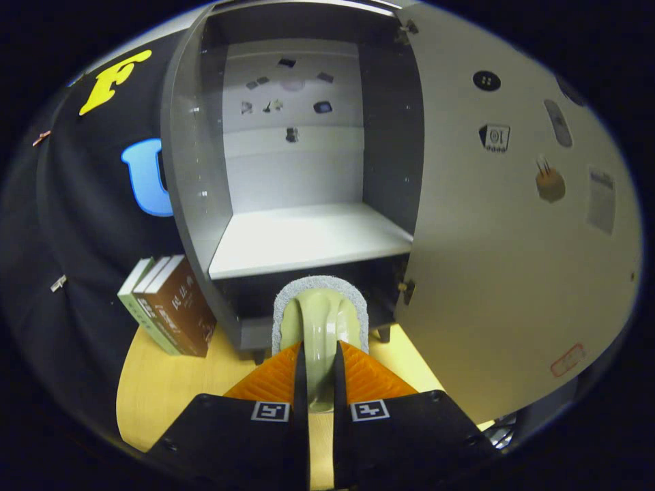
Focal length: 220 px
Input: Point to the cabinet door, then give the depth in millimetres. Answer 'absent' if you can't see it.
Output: x=493, y=273, 214 mm
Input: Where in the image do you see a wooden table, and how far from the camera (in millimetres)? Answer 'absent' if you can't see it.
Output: x=166, y=389, 326 mm
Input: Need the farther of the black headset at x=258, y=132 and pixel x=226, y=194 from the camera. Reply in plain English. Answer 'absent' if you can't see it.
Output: absent
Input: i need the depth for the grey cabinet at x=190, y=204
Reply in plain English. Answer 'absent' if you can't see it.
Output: In this image, the depth of the grey cabinet at x=190, y=204 is roughly 264 mm.
